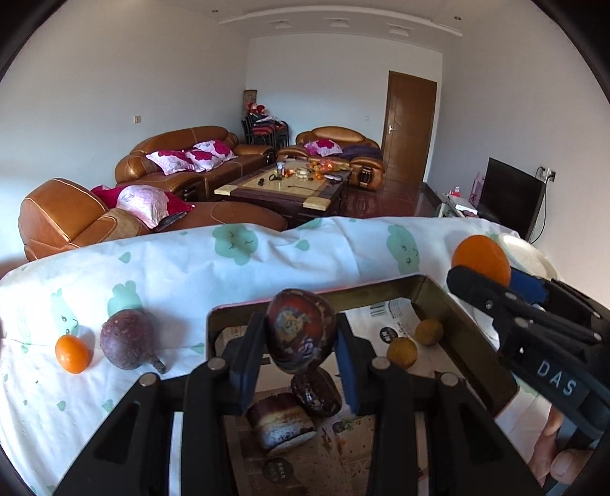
Relative to the camera, pixel (386, 122) sits at a depth of 3.4 meters.
The distance from the camera to pixel (213, 141) comes out to 2.5 meters.
A string stretched from pixel (368, 86) to pixel (299, 319) would measure 4.4 meters.
Looking at pixel (461, 334) and pixel (408, 184), the one further back is pixel (408, 184).
